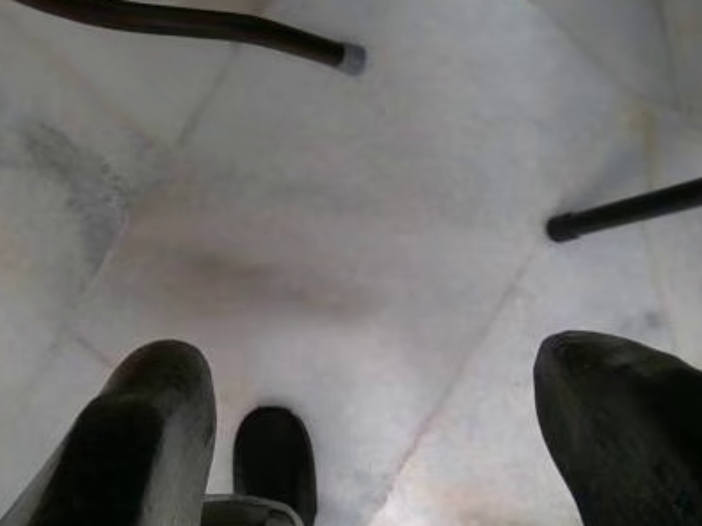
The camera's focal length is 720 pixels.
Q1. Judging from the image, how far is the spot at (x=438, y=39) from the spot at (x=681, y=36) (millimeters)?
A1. approx. 228 millimetres

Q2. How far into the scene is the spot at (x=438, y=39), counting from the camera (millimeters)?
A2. approx. 699 millimetres

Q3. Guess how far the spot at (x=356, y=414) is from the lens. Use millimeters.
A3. approx. 642 millimetres

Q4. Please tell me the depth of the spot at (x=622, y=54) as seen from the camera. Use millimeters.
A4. approx. 706 millimetres

